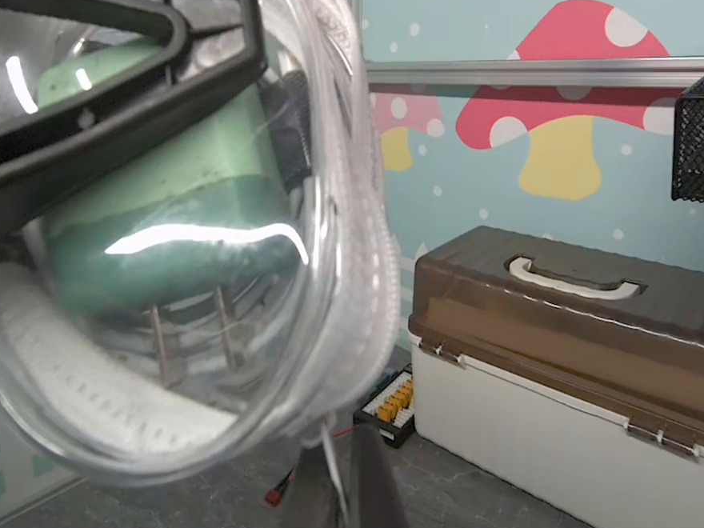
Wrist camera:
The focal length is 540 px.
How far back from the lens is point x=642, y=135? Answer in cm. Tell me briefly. Point x=642, y=135 lies at roughly 61.6 cm from the camera.
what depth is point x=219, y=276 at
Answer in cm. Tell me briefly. Point x=219, y=276 has a depth from the camera of 9.2 cm.
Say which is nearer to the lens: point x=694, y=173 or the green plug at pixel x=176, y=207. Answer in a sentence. Of point x=694, y=173 and the green plug at pixel x=176, y=207, the shallower in depth is the green plug at pixel x=176, y=207.
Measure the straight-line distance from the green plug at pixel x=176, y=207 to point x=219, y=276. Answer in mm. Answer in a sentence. The distance separating the green plug at pixel x=176, y=207 and point x=219, y=276 is roughly 13 mm.
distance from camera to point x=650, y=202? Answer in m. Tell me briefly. Measured from the camera, point x=650, y=202 is 0.631 m away.
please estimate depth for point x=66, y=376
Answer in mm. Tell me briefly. The camera is separated from point x=66, y=376 by 98 mm.
